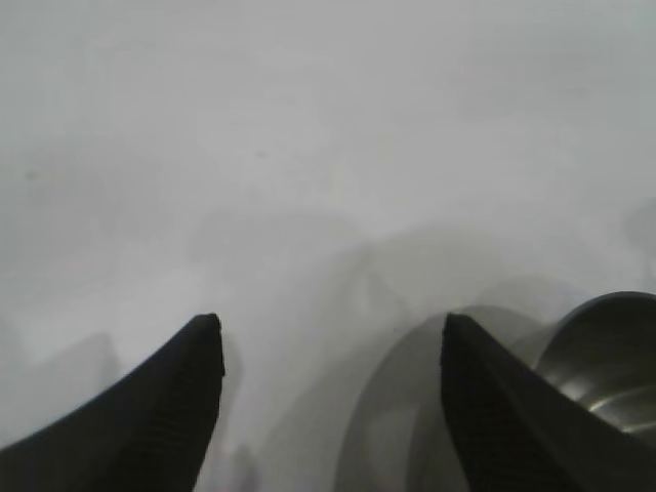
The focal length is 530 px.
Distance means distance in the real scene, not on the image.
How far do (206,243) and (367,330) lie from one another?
10.0 centimetres

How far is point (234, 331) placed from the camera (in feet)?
0.835

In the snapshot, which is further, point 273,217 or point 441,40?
point 441,40

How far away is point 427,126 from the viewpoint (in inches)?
14.66

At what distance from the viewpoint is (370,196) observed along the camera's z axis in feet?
1.067

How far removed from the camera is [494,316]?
34.3cm

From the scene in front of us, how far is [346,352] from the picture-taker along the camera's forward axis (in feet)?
0.926

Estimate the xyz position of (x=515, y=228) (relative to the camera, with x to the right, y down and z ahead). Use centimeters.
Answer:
(12.9, -0.3, 38.1)

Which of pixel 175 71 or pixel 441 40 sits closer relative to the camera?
pixel 175 71

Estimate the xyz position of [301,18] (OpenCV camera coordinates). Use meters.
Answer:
(-0.021, -0.138, 0.344)

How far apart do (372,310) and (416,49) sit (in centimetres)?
20.7

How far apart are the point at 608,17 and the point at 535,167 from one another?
0.237 meters

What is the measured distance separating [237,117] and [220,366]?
200 millimetres

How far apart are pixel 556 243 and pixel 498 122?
10.3cm

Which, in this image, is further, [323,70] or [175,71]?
[323,70]

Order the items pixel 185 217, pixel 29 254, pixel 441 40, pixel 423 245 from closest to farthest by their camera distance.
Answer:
pixel 29 254 < pixel 185 217 < pixel 423 245 < pixel 441 40

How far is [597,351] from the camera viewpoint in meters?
0.284

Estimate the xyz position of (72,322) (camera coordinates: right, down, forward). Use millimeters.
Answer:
(-109, 37, 221)

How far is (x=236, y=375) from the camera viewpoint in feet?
0.814

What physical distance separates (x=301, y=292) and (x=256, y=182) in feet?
0.211

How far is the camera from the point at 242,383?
24.8 cm

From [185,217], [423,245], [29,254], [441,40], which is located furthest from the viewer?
[441,40]

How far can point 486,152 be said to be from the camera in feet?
1.293
